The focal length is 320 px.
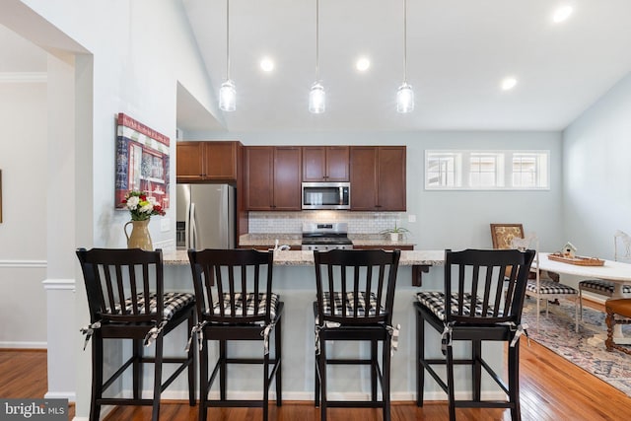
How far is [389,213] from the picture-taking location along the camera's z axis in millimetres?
5121

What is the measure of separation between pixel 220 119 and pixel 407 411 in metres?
4.24

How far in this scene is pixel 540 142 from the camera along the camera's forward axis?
5266 millimetres

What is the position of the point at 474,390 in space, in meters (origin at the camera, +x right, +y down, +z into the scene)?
(1.09, 1.23, 2.16)

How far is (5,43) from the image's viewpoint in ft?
8.70

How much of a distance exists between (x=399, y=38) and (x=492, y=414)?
371 cm

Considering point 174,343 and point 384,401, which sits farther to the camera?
point 174,343

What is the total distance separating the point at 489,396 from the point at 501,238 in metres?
3.36

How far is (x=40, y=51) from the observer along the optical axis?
2746 mm

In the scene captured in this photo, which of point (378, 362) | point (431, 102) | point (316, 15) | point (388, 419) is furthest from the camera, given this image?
point (431, 102)

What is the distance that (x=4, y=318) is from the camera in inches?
119

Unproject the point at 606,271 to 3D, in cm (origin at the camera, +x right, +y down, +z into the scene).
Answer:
(280, 59, 304)

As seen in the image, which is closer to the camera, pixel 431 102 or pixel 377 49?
pixel 377 49

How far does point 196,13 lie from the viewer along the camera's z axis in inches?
132

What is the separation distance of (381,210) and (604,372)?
2895 millimetres

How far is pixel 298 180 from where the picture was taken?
15.7ft

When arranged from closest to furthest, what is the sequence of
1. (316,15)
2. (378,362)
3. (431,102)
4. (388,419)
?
(388,419)
(378,362)
(316,15)
(431,102)

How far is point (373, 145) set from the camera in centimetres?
498

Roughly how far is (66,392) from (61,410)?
0.71 feet

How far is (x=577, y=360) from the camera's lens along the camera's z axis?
2.83 m

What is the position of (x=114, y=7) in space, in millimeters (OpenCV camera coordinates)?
(-1370, -1387, 2164)

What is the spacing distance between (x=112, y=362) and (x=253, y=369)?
931mm
